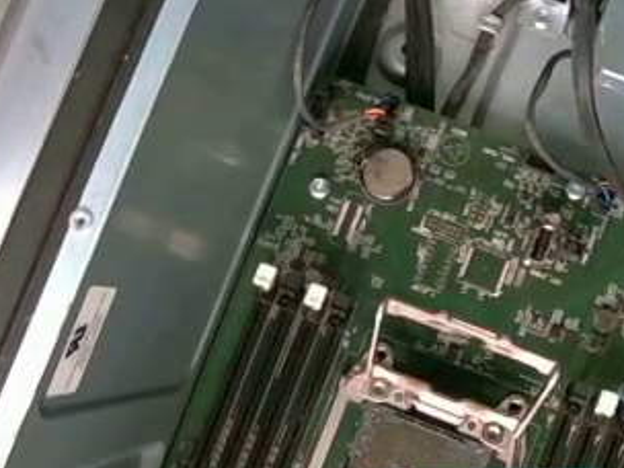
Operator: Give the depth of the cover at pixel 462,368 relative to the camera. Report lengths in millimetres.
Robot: 309mm.
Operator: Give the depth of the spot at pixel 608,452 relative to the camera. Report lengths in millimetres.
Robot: 290mm.
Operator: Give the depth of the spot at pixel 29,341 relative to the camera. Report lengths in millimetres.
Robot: 181mm.
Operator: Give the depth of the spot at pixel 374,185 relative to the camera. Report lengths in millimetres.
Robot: 319mm.
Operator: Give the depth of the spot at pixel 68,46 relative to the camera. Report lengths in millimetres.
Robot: 371mm.
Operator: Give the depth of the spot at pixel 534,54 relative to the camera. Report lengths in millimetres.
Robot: 332mm.
